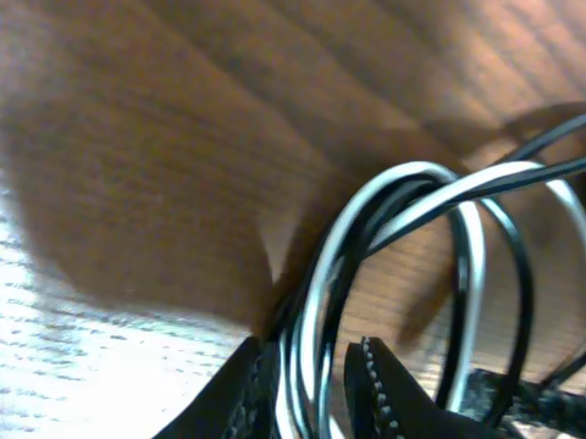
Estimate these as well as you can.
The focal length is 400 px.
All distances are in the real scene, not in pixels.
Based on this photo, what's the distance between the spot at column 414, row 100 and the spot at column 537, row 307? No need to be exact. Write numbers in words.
One hundred one millimetres
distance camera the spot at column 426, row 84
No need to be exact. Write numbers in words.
One hundred millimetres
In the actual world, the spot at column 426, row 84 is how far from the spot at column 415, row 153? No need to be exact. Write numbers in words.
Eighteen millimetres
